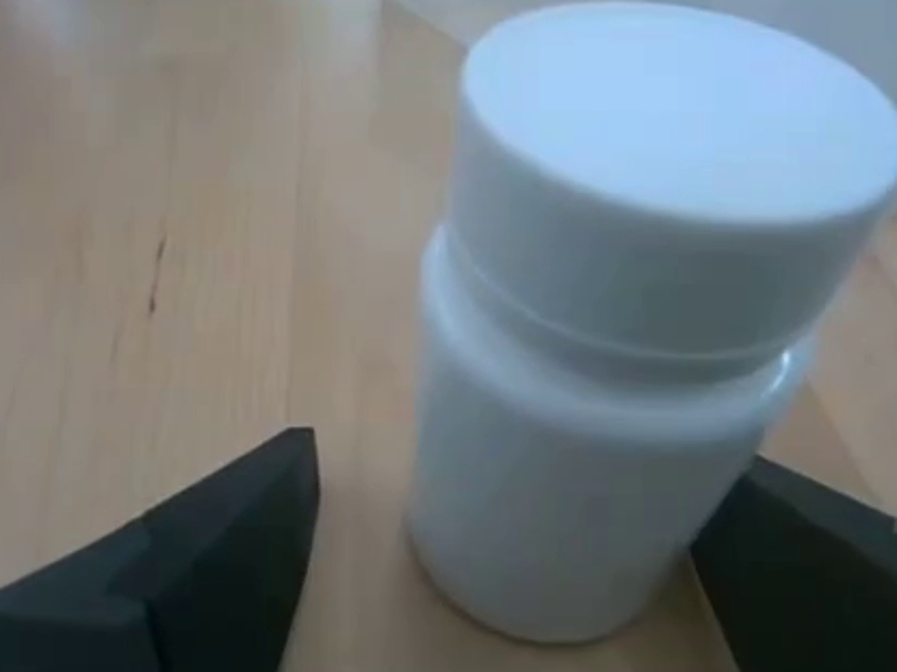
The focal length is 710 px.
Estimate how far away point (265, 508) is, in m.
0.082
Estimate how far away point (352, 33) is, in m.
0.200
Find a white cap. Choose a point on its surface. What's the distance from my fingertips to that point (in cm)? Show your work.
Where the fingertips would meet: at (501, 479), depth: about 10.9 cm
White cap: at (683, 148), depth: about 4.9 cm
Forward = object depth - fingertip depth = 4.9 - 10.9 = -6.0 cm
Right of the fingertips: about 0.7 cm
Down from the fingertips: about -3.3 cm
Distance = sqrt(forward^2 + right^2 + down^2) = sqrt((-6.0)^2 + 0.7^2 + (-3.3)^2) = 6.9 cm
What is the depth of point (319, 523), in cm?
10.1
